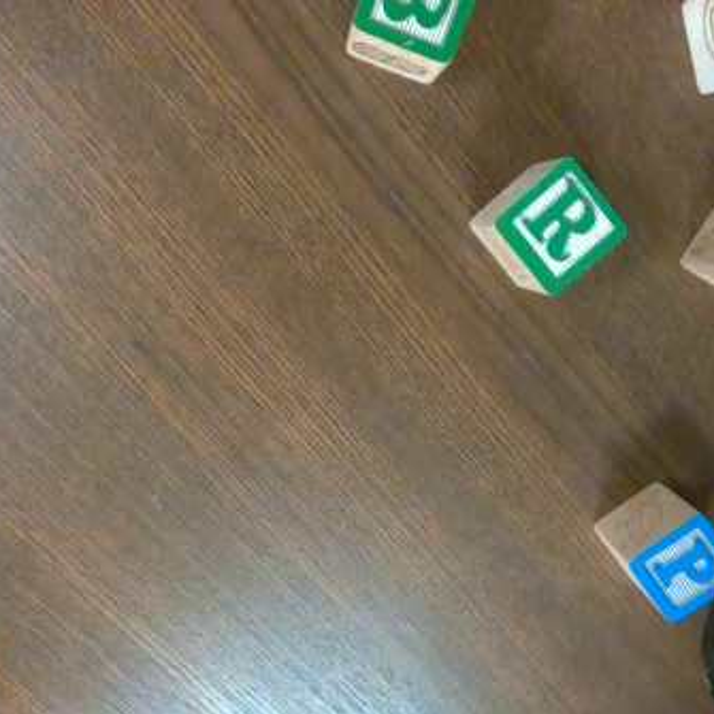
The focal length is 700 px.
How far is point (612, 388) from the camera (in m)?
0.249
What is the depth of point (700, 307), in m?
0.242
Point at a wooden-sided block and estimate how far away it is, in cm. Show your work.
Position in the image: (666, 544)
Edge pixels: (632, 579), (704, 519)
Apparent size = √((704 − 632)² + (579 − 519)²) = 94 px
Actual size ≈ 3.1 cm
Depth = focal length × actual size ÷ apparent size = 700 × 3.1 ÷ 94 = 23.1 cm
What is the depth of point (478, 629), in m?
0.271
